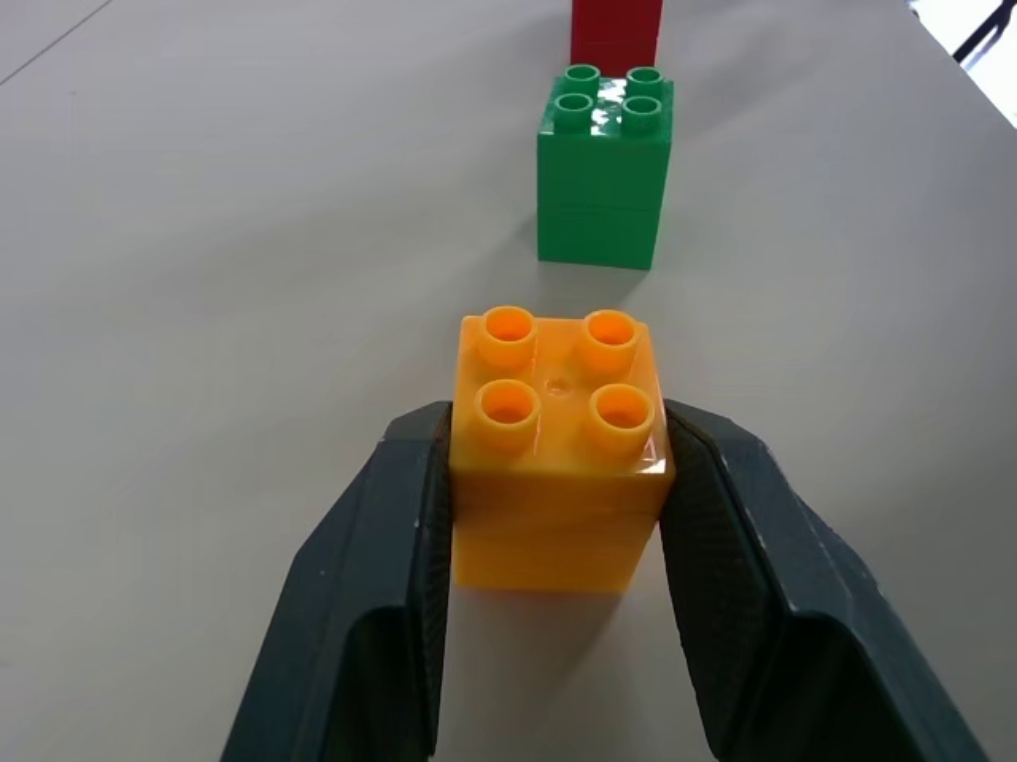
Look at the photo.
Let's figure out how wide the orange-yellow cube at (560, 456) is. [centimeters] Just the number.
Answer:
3.0
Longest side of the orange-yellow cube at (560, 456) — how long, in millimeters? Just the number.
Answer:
44
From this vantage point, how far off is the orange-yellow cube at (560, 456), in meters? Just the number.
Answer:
0.084
